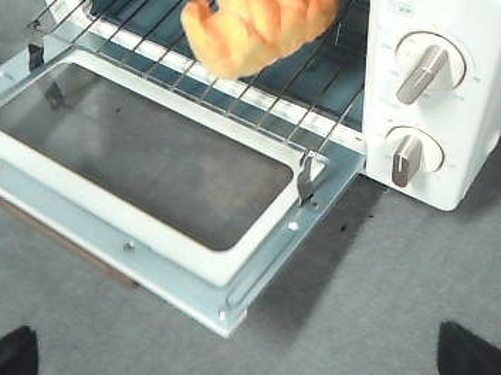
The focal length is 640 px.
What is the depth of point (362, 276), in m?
0.431
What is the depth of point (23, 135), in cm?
53.5
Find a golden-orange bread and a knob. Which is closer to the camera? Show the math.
Golden-orange bread: pixel (268, 14), depth ≈ 37.4 cm
Knob: pixel (435, 58), depth ≈ 31.1 cm
Compare the depths: 31.1 < 37.4
Closer to the camera: knob
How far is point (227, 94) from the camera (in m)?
0.488
